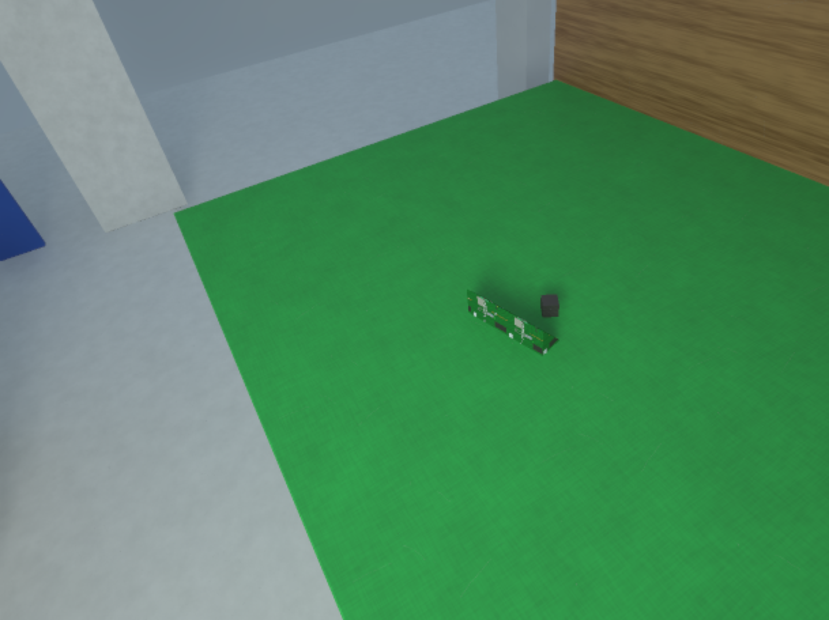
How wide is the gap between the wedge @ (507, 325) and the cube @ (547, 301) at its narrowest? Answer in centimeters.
2 cm.
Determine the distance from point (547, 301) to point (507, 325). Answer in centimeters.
7 cm.
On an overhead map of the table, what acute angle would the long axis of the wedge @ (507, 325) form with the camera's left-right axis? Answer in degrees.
47°.
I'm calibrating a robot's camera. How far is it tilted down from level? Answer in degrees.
42°.
